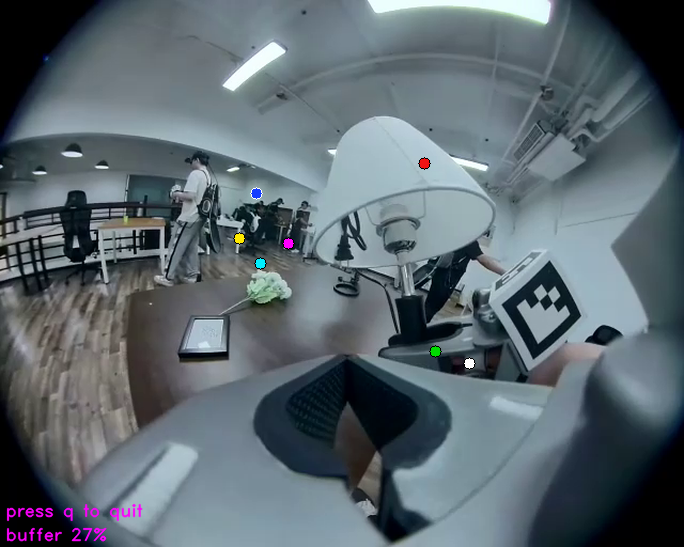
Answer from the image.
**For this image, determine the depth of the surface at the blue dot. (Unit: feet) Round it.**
12 feet

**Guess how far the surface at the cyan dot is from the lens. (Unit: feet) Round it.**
10 feet

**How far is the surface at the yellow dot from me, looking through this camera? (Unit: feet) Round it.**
11 feet

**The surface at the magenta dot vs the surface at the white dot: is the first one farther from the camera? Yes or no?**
Yes

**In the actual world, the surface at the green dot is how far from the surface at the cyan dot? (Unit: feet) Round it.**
12 feet

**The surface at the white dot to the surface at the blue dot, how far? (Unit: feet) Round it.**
16 feet

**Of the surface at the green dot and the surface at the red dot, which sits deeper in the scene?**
The surface at the green dot

